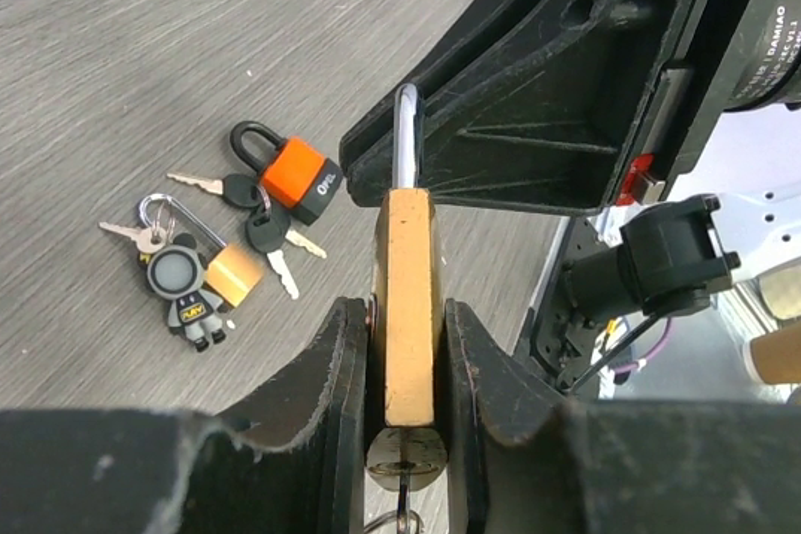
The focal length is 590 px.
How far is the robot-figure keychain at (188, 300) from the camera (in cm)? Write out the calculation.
Real size ≈ 5.1 cm
Endpoints: (161, 250), (210, 341)
Apparent size = √((210 − 161)² + (341 − 250)²) = 103 px
Depth = focal length × real size ÷ apparent size = 590 × 5.1 ÷ 103 = 29.2 cm
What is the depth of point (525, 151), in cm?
18.0
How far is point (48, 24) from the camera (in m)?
0.305
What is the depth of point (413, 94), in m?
0.156
